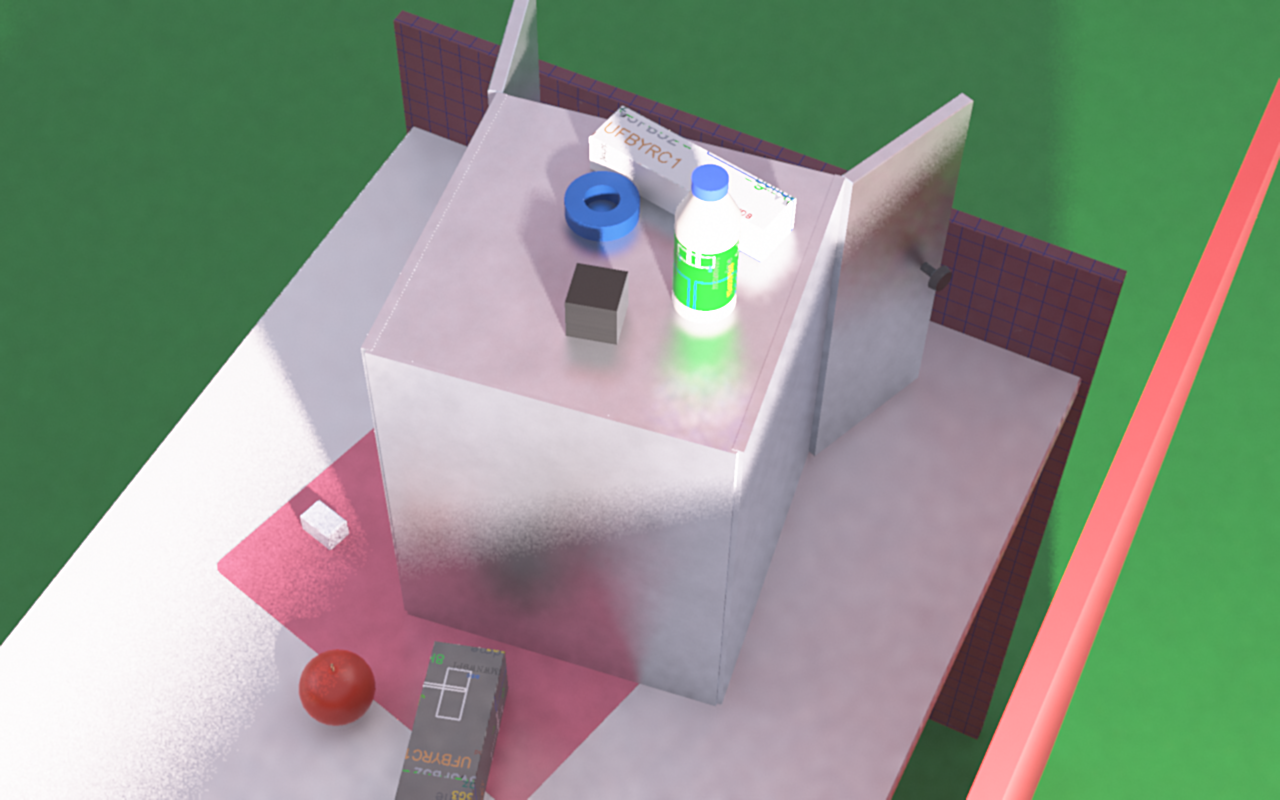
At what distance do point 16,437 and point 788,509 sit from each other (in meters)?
1.588

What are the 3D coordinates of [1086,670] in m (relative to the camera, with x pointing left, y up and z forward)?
(-0.659, -0.399, 2.920)

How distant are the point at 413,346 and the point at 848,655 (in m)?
0.585

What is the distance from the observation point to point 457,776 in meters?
1.797

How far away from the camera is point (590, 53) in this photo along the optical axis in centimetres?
369.5

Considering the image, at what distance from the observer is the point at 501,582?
1872 mm

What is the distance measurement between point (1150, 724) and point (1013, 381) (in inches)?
36.03

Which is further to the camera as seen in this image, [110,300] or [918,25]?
[918,25]

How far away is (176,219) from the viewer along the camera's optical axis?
11.275ft

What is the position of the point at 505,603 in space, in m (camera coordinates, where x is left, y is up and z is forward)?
(0.129, -0.195, 1.901)

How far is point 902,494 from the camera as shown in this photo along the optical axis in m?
2.078

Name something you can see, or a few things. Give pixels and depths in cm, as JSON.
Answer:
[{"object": "block", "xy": [596, 303], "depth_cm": 162.2}]

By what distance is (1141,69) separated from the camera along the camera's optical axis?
12.085 ft

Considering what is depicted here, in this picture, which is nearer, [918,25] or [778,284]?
[778,284]

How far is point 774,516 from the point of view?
6.371 feet

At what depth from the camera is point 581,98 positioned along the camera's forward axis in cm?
221.3

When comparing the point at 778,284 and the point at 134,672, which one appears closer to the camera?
the point at 778,284

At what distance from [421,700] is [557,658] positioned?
0.167m
